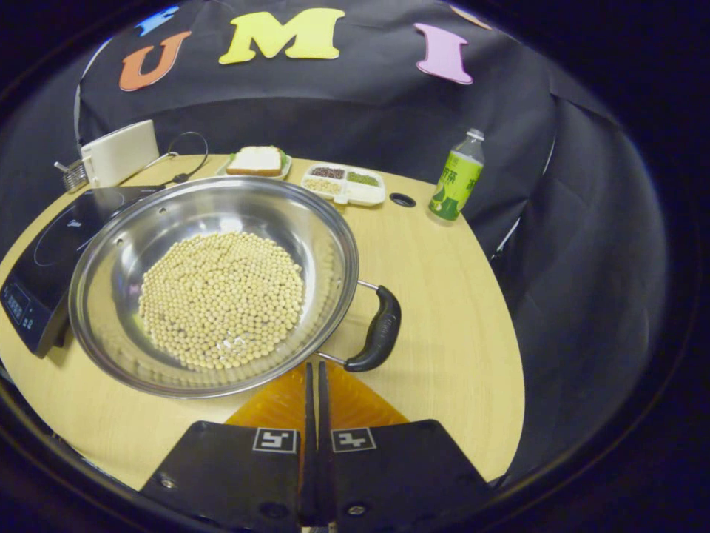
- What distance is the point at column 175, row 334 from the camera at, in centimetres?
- ~15.6 centimetres.
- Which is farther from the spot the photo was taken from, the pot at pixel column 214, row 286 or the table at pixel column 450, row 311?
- The table.
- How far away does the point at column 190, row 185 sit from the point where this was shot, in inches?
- ~8.6 inches.
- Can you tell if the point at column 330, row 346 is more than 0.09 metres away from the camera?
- Yes.
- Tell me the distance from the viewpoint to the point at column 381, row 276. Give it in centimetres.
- ~28.9 centimetres.
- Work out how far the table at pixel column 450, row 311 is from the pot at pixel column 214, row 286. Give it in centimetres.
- ~26.2 centimetres.
